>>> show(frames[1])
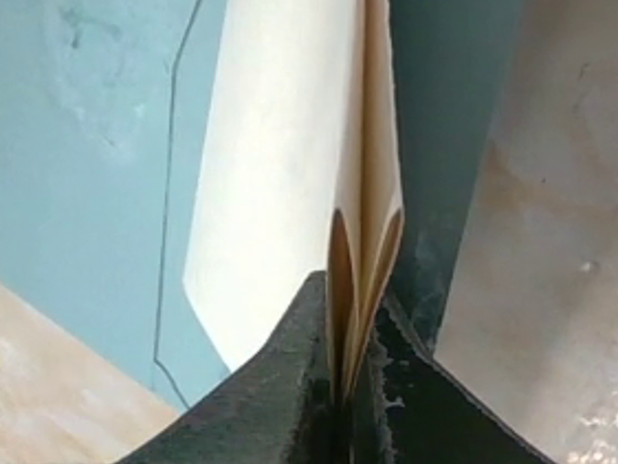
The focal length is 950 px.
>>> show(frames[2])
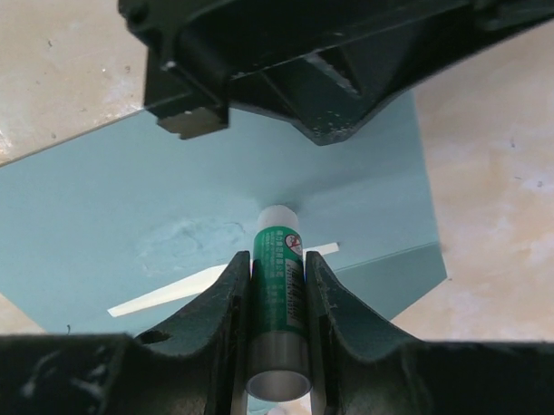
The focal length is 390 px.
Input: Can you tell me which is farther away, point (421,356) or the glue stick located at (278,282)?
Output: glue stick located at (278,282)
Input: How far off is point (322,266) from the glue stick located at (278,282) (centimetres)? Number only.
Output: 1.5
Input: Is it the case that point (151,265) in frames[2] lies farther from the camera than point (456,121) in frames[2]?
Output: yes
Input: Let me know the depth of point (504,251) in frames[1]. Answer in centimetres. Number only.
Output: 16.8
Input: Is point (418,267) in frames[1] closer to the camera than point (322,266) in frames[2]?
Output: no
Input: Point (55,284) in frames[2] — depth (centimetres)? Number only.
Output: 20.6
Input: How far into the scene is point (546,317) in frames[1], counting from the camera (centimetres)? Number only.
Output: 17.2
